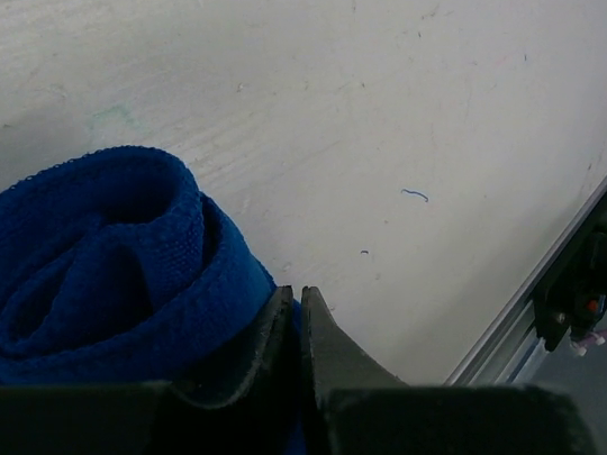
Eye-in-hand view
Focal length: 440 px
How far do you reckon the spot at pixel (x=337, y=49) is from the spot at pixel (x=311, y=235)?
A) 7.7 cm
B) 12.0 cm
A
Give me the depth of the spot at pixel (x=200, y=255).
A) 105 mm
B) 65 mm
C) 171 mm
A
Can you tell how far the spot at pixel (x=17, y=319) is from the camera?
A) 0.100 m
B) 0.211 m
A
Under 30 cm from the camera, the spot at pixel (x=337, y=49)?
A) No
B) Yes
B
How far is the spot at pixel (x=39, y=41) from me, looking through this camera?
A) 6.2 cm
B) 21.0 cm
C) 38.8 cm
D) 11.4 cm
D
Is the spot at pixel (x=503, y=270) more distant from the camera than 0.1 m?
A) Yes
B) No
A
